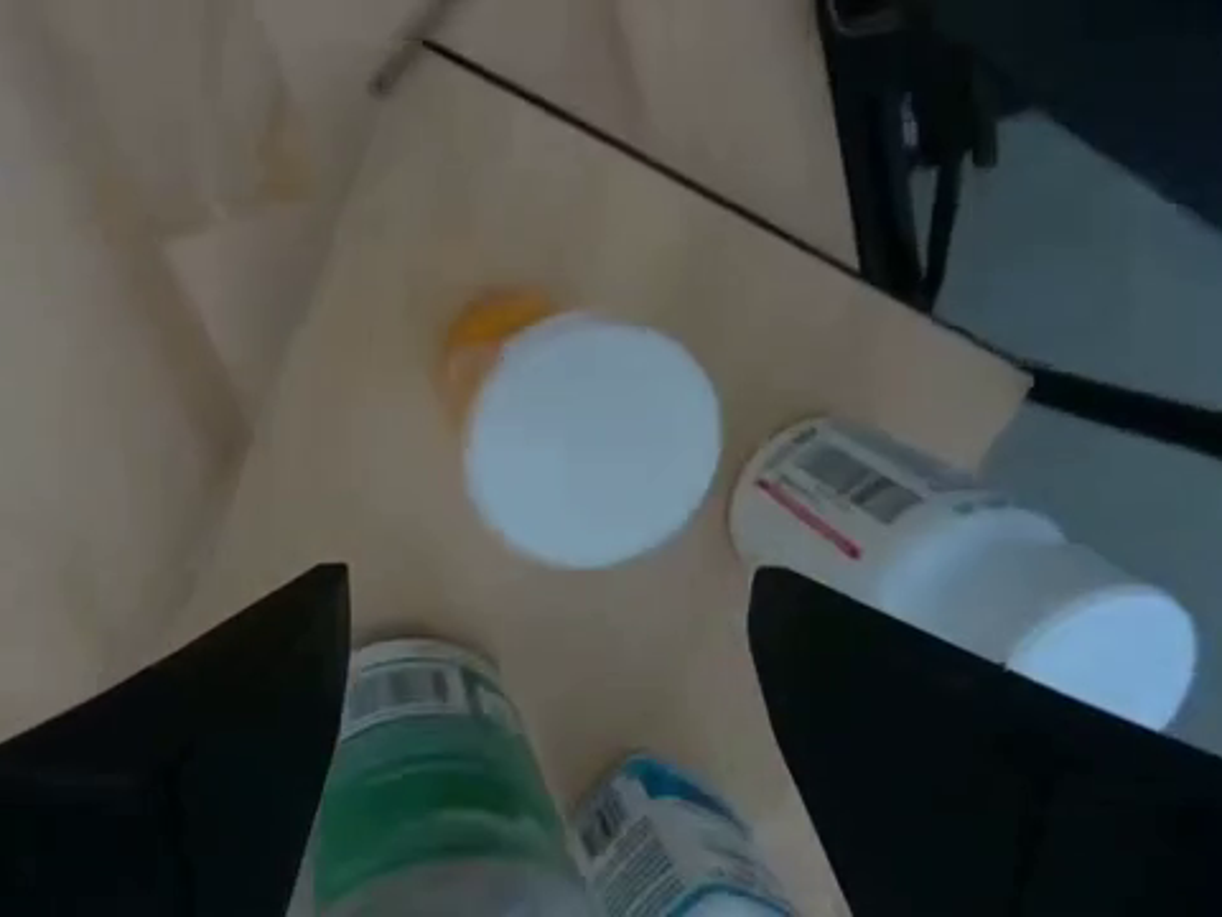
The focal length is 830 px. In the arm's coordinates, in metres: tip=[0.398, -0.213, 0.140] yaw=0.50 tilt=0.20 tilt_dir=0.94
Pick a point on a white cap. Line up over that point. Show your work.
White cap: at (594, 424)
Spot straight below the gripper: (512, 524)
Gap right in the image: about 0.014 m
Gap up in the image: about 0.017 m
Image right, in the arm's axes = (cos(yaw), sin(yaw)) = (cos(0.50), sin(0.50)) = (0.878, 0.479)
Image up, in the arm's axes = (-sin(yaw), cos(yaw)) = (-0.479, 0.878)
Move = gap right * image right + gap up * image up = 0.014 * (0.878, 0.479) + 0.017 * (-0.479, 0.878) = (0.004, 0.022) m
Target = tip + move = (0.398, -0.213) + (0.004, 0.022) = (0.402, -0.191) m
Length of the move = sqrt(0.004^2 + 0.022^2) = 0.022 m
Lined up already (within 0.02 m)? 0.022 >= 0.02, so no
